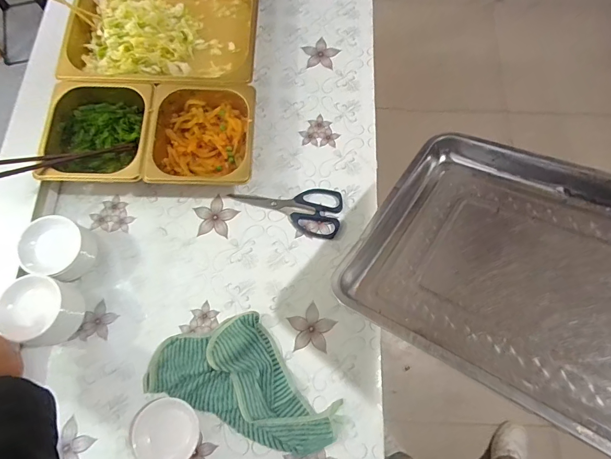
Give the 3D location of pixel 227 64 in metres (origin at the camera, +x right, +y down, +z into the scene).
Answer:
(-0.144, -0.306, 0.712)

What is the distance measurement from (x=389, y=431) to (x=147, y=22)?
1263 millimetres

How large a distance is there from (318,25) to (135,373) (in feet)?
2.300

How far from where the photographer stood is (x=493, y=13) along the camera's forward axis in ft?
6.194

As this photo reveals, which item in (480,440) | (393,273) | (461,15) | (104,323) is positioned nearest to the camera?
(393,273)

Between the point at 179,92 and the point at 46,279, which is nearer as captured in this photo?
the point at 46,279

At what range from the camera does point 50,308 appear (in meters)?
0.505

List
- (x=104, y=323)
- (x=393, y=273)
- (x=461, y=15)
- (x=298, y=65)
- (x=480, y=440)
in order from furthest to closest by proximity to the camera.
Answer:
(x=461, y=15)
(x=480, y=440)
(x=298, y=65)
(x=104, y=323)
(x=393, y=273)

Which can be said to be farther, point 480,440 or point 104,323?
point 480,440

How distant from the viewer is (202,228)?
621 millimetres

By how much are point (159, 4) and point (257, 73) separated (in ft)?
0.777

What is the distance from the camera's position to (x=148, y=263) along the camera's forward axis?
1.992 ft

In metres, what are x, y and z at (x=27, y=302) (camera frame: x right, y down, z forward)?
(-0.367, 0.097, 0.508)

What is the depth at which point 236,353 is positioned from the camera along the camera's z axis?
1.783ft

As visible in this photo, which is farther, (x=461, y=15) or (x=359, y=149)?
(x=461, y=15)

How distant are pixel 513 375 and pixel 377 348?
19.3 centimetres

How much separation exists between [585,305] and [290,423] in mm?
396

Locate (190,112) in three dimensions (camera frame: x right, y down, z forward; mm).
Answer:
(-196, -200, 654)

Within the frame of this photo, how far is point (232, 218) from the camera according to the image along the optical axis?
2.052ft

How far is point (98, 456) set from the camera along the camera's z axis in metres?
0.516

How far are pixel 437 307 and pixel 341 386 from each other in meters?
0.189

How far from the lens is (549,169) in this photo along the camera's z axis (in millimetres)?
538

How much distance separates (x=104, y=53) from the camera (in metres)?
0.690
